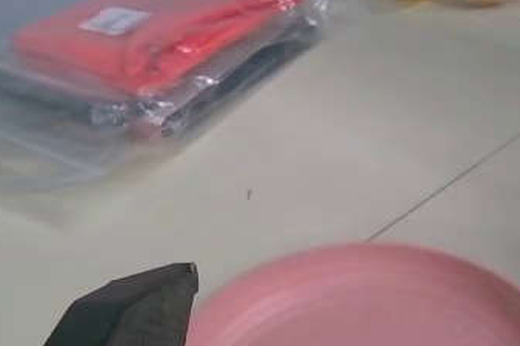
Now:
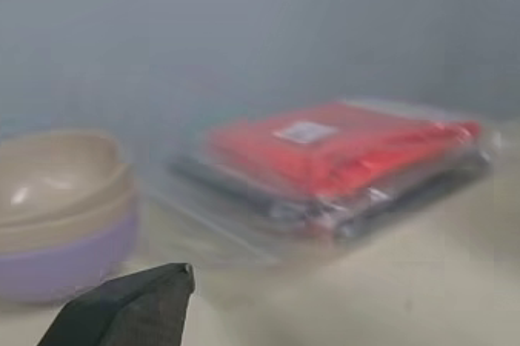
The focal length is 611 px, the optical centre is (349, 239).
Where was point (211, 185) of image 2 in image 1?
[17, 97]
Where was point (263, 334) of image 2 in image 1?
[104, 250]
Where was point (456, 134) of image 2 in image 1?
[277, 2]
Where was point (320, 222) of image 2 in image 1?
[145, 120]
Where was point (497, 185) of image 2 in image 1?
[328, 51]
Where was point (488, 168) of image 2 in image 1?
[316, 34]
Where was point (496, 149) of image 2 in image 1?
[321, 13]
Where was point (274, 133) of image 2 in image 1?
[77, 26]
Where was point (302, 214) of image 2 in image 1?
[123, 116]
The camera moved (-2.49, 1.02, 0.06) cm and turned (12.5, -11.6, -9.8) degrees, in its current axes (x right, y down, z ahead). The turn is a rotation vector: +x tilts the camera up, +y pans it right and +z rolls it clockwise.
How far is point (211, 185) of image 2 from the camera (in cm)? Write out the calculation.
Same point in image 1: (17, 97)
Lens distortion: too large to triangulate
Depth ≈ 51.8 cm
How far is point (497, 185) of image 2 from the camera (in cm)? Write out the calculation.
Same point in image 1: (328, 51)
Lens distortion: small
With the camera's turn undone = (328, 51) rotated by (-12.5, 11.6, 9.8) degrees = (471, 197)
Shift in x = 471 - 497 = -26 px
Pixels from centre = 471 - 349 = 122 px
Depth = (focal length * move right - pixels from centre * move ahead) / shift = (611 * (-2.49) - 122 * 0.06) / (-26) = (-1521.39 - 7.32) / (-26) = -1528.71 / (-26) = 58.8 cm
